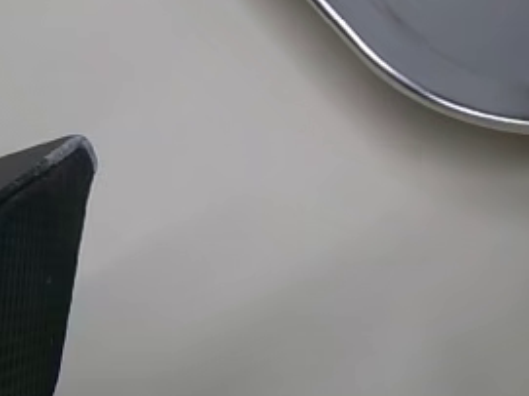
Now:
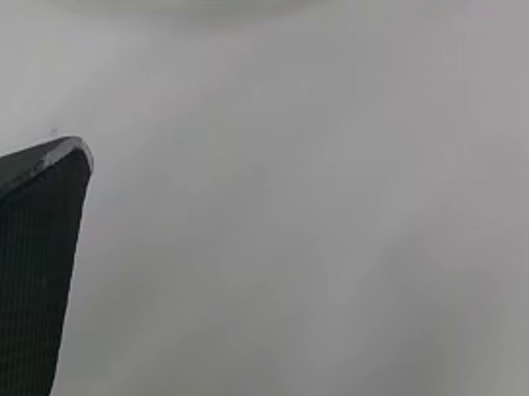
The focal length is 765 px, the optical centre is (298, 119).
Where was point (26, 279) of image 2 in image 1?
on the gripper
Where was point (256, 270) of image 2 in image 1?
out of view
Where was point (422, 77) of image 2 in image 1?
out of view
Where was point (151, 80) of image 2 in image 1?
out of view
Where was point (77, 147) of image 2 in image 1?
on the gripper
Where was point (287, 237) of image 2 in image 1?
out of view
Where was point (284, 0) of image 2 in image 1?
out of view
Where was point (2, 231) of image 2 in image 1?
on the gripper
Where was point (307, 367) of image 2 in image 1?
out of view
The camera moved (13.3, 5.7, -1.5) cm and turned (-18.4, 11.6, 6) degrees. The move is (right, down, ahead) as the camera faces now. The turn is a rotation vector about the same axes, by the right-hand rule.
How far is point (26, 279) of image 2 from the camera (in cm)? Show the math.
Same point in image 1: it moves with the camera, so can't triangulate
Depth ≈ 7.8 cm
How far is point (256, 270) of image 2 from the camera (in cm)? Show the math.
Same point in image 1: out of view, so can't triangulate
Depth ≈ 15.7 cm
